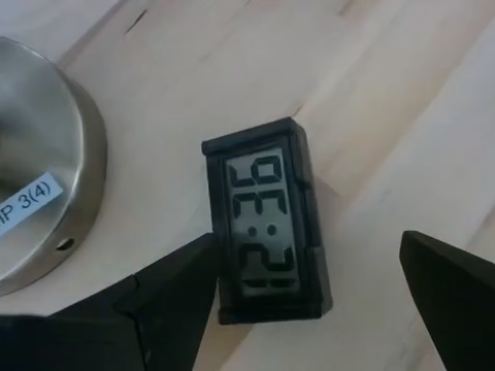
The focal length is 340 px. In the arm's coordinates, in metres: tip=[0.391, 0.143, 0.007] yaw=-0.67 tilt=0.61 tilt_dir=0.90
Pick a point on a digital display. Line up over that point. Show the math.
Digital display: at (266, 223)
Going straight down, the gripper lands at: (315, 246)
Gap right in the picture ≈ -0.017 m
Gap up in the picture ≈ 0.008 m
Picture right, in the arm's axes = (cos(yaw), sin(yaw)) = (cos(-0.67), sin(-0.67)) = (0.784, -0.621)
Picture up, in the arm's axes = (-sin(yaw), cos(yaw)) = (0.621, 0.784)
Move = gap right × picture right + gap up × picture up = -0.017 × (0.784, -0.621) + 0.008 × (0.621, 0.784) = (-0.008, 0.017) m
Goal = tip + move = (0.391, 0.143) + (-0.008, 0.017) = (0.383, 0.160) m
Length of the move = √((-0.008)² + 0.017²) = 0.019 m
Lined up to begin with (within 0.02 m)? 0.019 < 0.02, so yes
